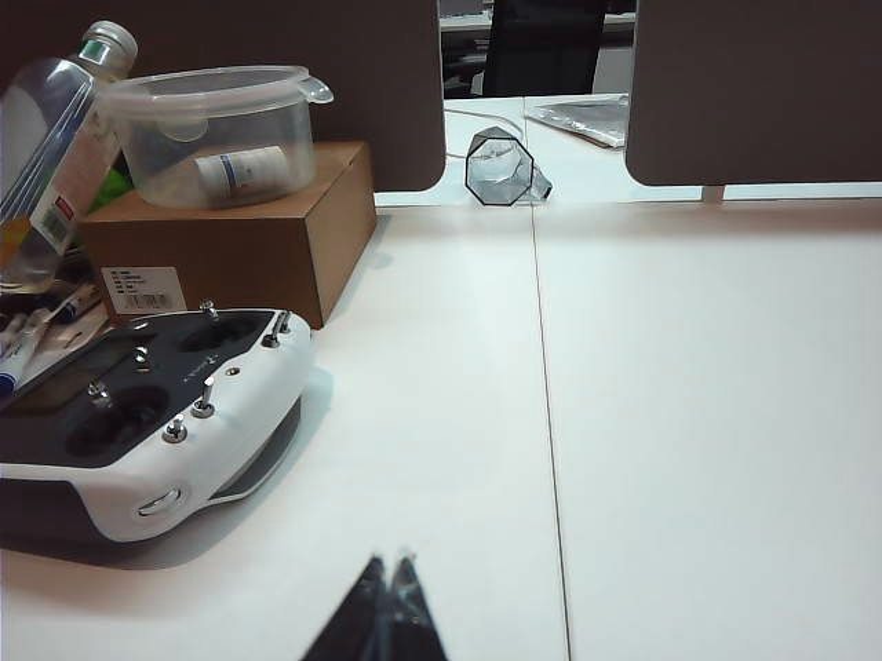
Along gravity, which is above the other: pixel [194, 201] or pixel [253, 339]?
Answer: Pixel [194, 201]
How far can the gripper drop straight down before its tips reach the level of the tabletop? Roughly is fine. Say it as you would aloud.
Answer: Sixteen centimetres
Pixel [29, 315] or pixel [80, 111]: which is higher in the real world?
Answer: Pixel [80, 111]
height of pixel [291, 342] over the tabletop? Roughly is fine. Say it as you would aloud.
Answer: Five centimetres
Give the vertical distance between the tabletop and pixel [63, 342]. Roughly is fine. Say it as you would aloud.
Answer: Zero centimetres
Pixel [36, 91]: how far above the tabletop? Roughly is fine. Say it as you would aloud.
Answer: Eighteen centimetres
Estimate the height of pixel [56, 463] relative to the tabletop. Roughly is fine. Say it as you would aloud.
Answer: Six centimetres
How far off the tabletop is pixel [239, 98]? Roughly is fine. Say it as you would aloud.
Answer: Seventeen centimetres
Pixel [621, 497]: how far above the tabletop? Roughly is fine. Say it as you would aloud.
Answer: Zero centimetres
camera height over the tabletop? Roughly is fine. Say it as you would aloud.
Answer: Twenty-four centimetres
